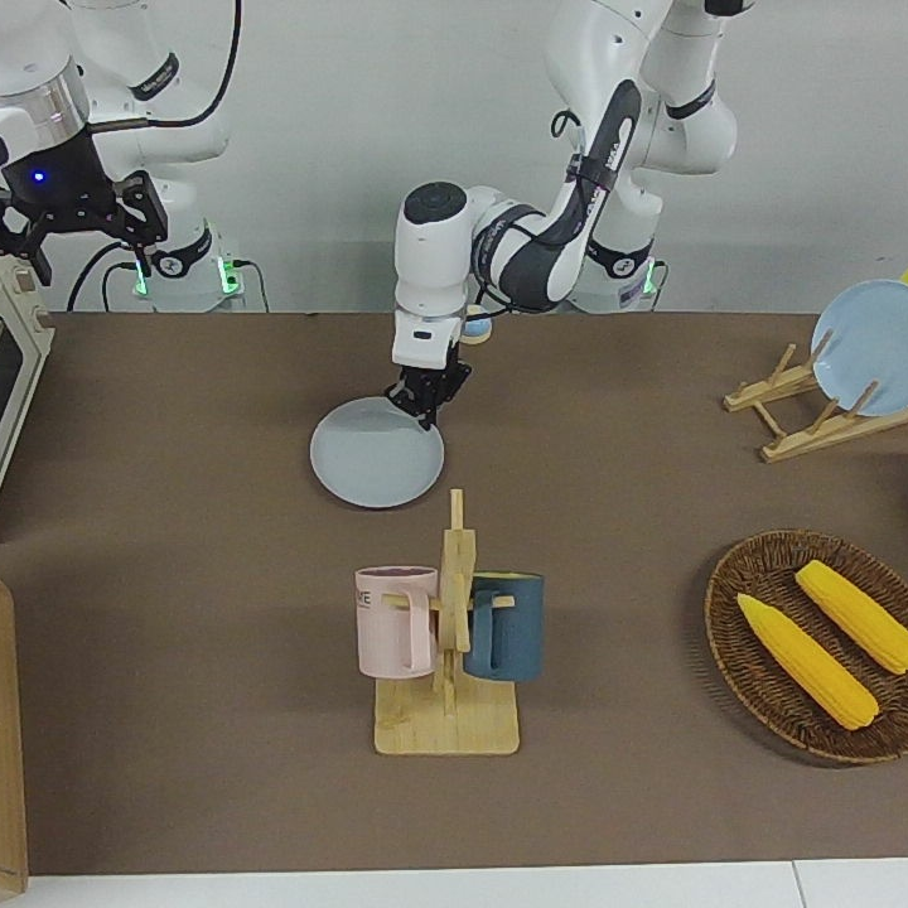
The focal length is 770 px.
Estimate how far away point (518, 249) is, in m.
0.857
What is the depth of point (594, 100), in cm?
81.9
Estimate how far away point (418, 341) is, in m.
0.912
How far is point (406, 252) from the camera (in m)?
0.860
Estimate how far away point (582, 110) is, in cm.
82.8
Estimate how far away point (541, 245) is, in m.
0.844
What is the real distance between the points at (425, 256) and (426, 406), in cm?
26.1
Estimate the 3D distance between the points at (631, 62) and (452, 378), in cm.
43.6
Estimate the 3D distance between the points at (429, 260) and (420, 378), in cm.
20.0
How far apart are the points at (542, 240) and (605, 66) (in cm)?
18.8
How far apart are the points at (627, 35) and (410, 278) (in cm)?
33.7
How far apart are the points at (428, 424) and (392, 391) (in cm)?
9.5
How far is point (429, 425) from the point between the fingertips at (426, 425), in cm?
0.6
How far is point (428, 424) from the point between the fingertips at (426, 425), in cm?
1.8
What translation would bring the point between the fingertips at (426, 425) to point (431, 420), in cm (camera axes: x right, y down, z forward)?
0.7, -0.6, -1.9
